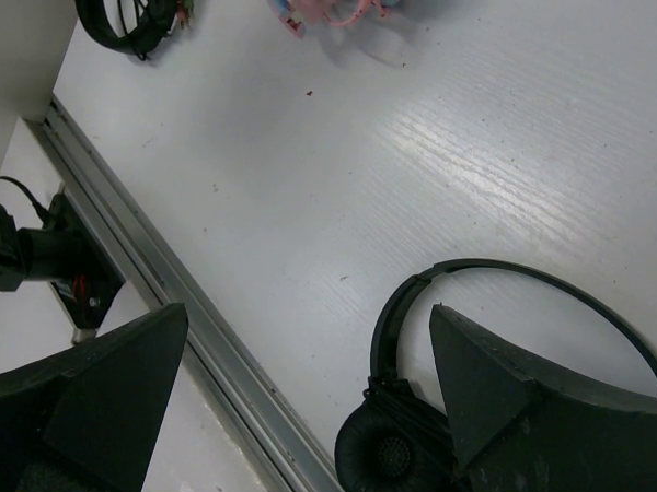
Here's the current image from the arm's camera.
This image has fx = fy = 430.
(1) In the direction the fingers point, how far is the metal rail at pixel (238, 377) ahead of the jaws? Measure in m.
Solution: Approximately 0.080 metres.
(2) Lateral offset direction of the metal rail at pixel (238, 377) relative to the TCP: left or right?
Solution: Left for the metal rail at pixel (238, 377).
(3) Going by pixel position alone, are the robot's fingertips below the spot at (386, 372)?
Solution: No.
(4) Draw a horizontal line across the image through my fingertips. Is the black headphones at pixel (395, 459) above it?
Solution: No.
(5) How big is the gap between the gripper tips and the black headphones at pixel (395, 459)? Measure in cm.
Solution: roughly 14.3 centimetres
